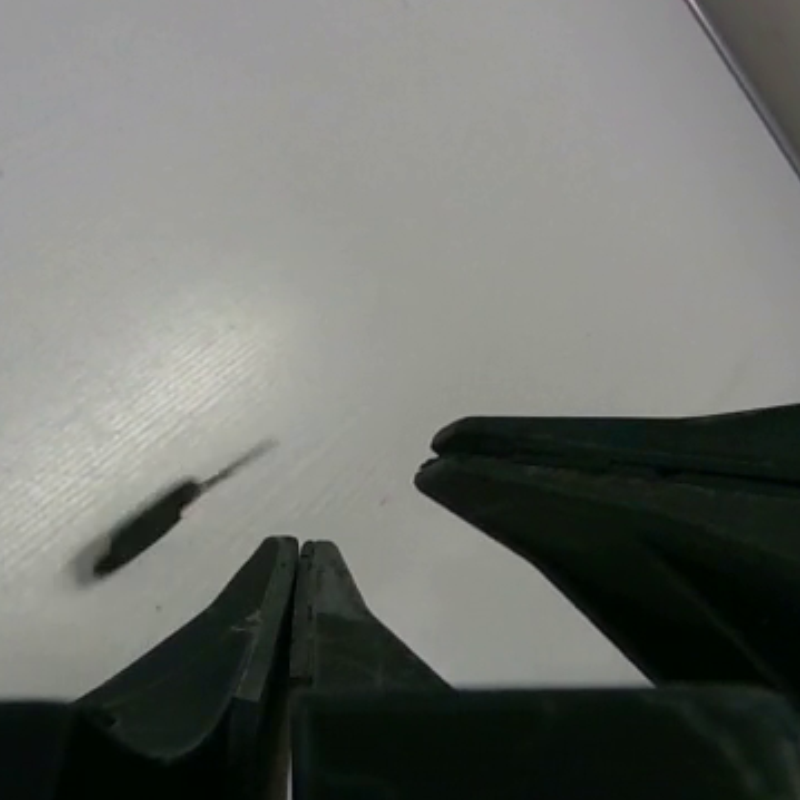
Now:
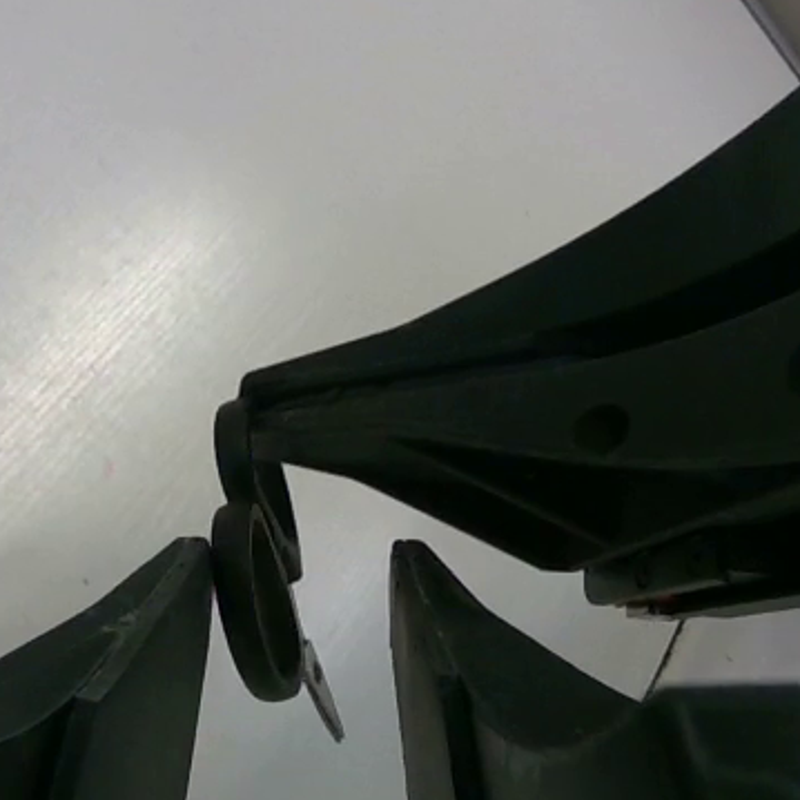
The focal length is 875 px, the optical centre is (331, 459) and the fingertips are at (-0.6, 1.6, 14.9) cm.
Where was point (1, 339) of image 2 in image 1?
[116, 379]
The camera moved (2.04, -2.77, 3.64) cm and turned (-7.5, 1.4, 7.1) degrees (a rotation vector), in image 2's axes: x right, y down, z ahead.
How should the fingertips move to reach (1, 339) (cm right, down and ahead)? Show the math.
In image 1: (116, 379)
Lens distortion: small
Without the rotation = (116, 379) rotated by (7.5, -1.4, -7.1) degrees = (73, 290)
Parallax in x = 73 - 1 = 72 px
Pixels from centre = 73 - 331 = -258 px
Depth = (focal length * move right - pixels from centre * move ahead) / parallax = (875 * 2.04 - (-258) * 3.64) / 72 = (1785 - (-939.12)) / 72 = 2724.12 / 72 = 37.8 cm
Right of the camera = (x - centre x) * depth / focal length = (1 - 331) * 37.8 / 875 = -14.3 cm
Down from the camera = (y - centre y) * depth / focal length = (339 - 459) * 37.8 / 875 = -5.2 cm
From the fingertips = (right, down, depth) - fingertips = (-14.3, -5.2, 37.8) - (-0.6, 1.6, 14.9) = (-13.7, -6.8, 22.9) cm
Would closing now pinch that exact spot? no
